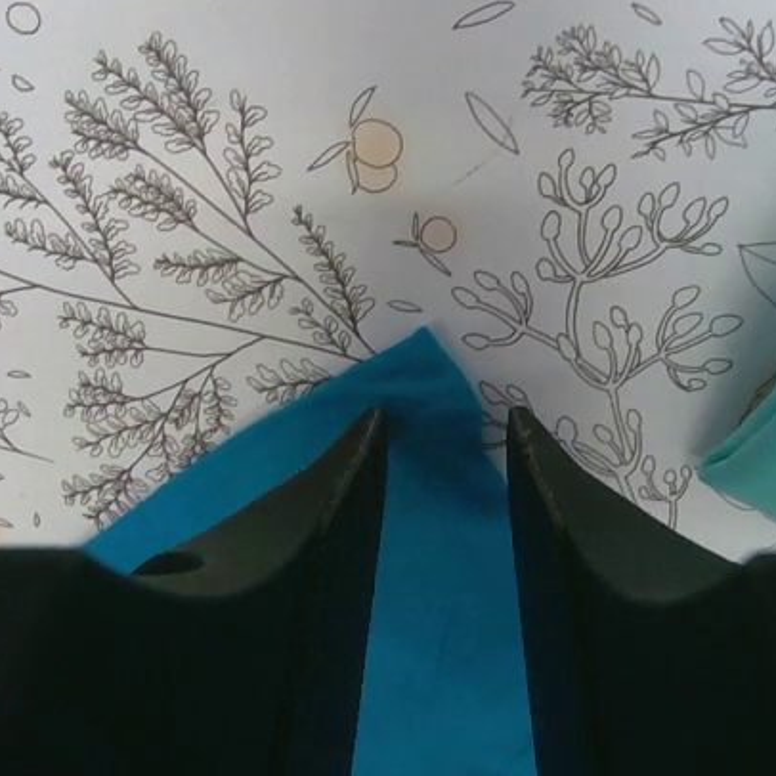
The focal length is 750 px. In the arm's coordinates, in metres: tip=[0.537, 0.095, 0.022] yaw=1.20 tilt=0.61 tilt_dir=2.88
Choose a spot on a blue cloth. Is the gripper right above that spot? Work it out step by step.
Blue cloth: at (444, 690)
Going straight down, the gripper lands at: (446, 413)
Gap right in the image ≈ -0.001 m
Gap up in the image ≈ -0.072 m
Image right, in the arm's axes = (cos(yaw), sin(yaw)) = (cos(1.20), sin(1.20)) = (0.362, 0.932)
Image up, in the arm's axes = (-sin(yaw), cos(yaw)) = (-0.932, 0.362)
Move = gap right · image right + gap up · image up = -0.001 · (0.362, 0.932) + (-0.072) · (-0.932, 0.362) = (0.067, -0.027) m
New position = tip + move = (0.537, 0.095) + (0.067, -0.027) = (0.604, 0.068) m
Distance to move = √(0.067² + (-0.027)²) = 0.072 m
Lined up (within 0.02 m)? 0.072 ≥ 0.02, so no
